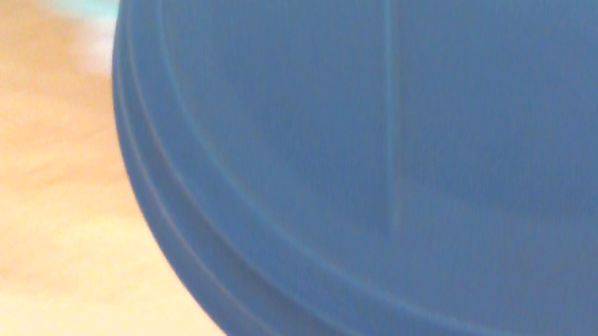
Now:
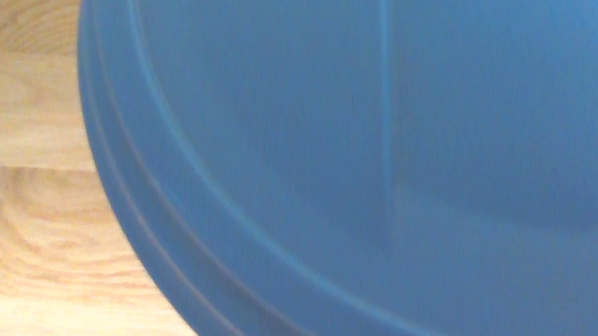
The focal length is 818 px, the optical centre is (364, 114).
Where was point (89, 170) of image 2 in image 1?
hidden
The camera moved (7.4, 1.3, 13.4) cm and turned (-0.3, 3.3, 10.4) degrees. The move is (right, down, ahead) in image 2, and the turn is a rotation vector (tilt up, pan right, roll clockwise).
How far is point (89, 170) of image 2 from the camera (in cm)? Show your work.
Match in image 1: hidden, so can't triangulate
Depth ≈ 33.4 cm
